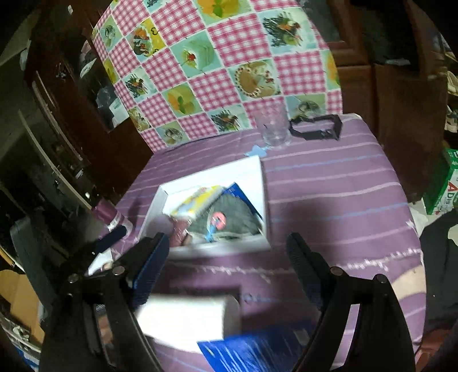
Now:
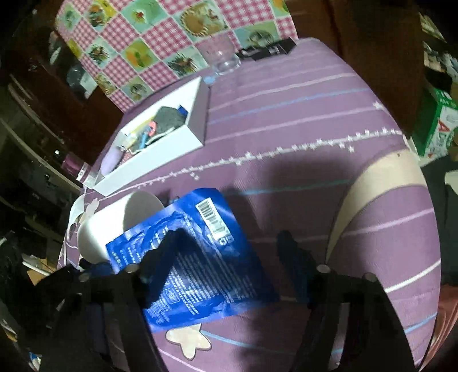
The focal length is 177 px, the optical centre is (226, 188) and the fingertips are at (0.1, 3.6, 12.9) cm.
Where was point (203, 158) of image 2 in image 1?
[272, 261]
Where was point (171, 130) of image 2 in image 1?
[246, 234]
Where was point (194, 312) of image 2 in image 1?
out of view
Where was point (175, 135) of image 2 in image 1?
[251, 242]
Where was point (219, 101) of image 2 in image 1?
[276, 191]
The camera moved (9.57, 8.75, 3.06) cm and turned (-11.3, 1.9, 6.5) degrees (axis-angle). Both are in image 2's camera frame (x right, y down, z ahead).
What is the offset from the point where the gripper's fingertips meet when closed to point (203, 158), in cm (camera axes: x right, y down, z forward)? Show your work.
Match in image 1: (272, 261)
Lens distortion: too large to triangulate
Depth by eye: about 21.8 cm
Right of the camera: about -3.0 cm
Down from the camera: about -3.8 cm
Offset = (right, down, depth) - fingertips = (-3.0, -3.8, 21.8) - (0.1, 3.6, 12.9) = (-3.1, -7.4, 8.9) cm
If I closed now, would that point be between the fingertips? no
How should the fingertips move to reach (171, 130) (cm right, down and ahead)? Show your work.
Match in image 1: (246, 234)
Lens distortion: too large to triangulate
Depth by eye: about 21.2 cm
Right of the camera: about -7.2 cm
Down from the camera: about -7.6 cm
Offset = (right, down, depth) - fingertips = (-7.2, -7.6, 21.2) - (0.1, 3.6, 12.9) = (-7.3, -11.2, 8.3) cm
If I closed now, would that point be between the fingertips? no
